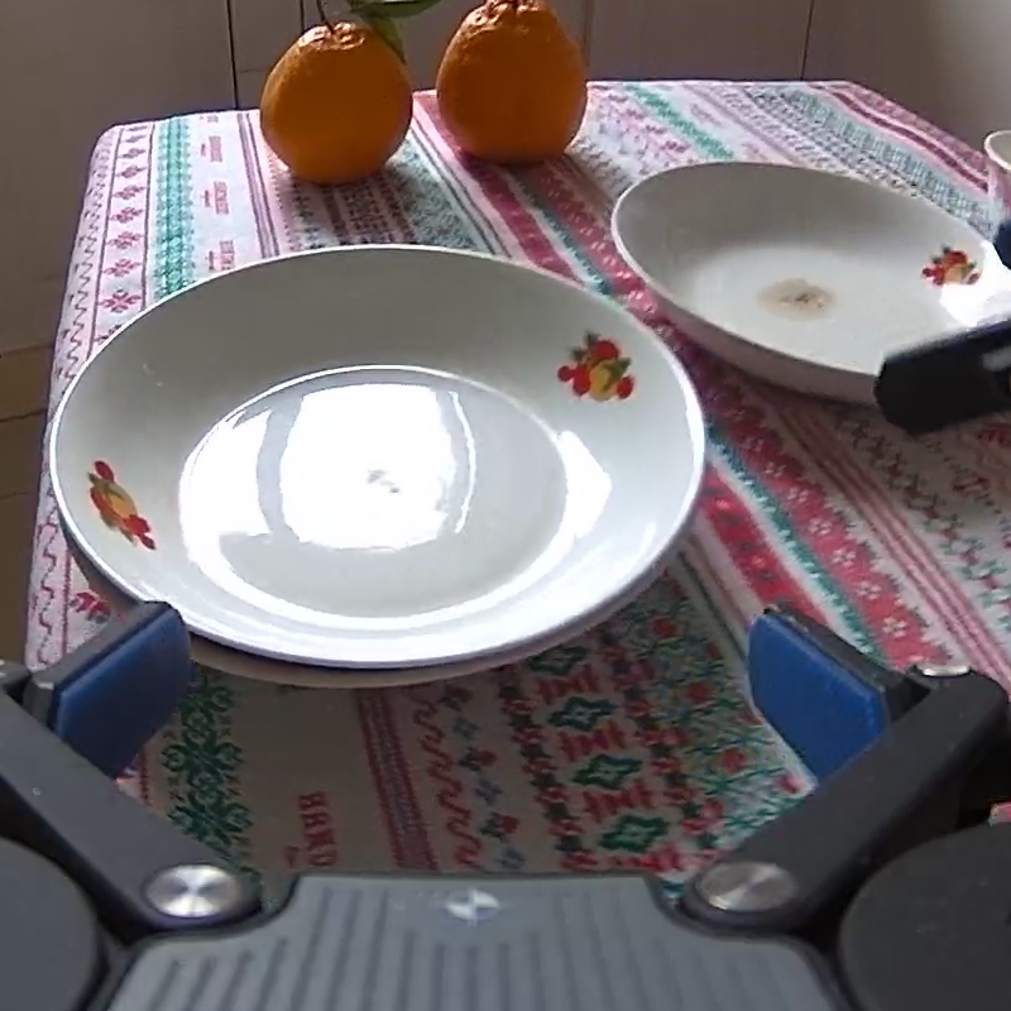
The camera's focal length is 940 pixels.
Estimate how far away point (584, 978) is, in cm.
5.2
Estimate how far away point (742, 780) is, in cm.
20.6
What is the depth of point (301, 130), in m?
0.452
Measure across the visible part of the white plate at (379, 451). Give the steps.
Real size ≈ 17.5 cm
Edge pixels: (47, 457), (703, 457)
Apparent size = 703 - 47 = 656 px
